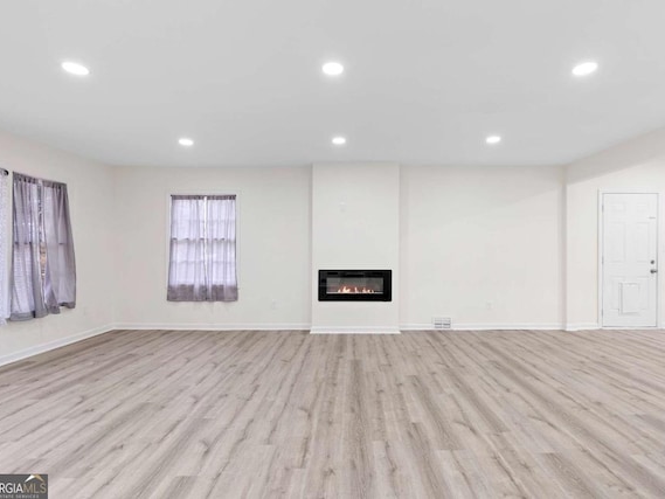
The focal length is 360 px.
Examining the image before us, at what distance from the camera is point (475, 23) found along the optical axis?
211 cm

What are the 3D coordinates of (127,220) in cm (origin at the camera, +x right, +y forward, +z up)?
(-344, 625, 49)

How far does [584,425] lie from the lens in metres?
2.57

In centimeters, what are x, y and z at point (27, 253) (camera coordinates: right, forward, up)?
(-372, 458, -4)

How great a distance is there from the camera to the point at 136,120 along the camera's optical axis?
390cm

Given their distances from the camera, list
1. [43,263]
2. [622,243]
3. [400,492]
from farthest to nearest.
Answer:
[622,243] → [43,263] → [400,492]

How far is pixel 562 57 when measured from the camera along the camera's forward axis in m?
2.46

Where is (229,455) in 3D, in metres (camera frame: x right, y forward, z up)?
(-0.64, 2.28, -1.28)

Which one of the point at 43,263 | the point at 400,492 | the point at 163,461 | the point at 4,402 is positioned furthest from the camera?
the point at 43,263

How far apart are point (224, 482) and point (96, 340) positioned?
4.40 m

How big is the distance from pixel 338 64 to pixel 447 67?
2.61ft

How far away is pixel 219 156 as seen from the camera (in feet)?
17.6

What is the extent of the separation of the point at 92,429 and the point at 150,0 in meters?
2.79

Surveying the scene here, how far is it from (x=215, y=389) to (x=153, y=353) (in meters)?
1.74

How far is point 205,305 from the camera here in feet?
20.2

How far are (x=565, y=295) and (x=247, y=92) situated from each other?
5677 millimetres

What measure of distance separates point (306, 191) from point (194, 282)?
2412mm

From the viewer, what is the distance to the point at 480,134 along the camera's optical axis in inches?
166

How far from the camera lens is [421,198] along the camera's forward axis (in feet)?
19.5

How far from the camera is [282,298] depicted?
6.09m

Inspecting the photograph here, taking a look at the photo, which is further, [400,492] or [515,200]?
[515,200]

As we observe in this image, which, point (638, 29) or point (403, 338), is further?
point (403, 338)

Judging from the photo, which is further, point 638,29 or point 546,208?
point 546,208
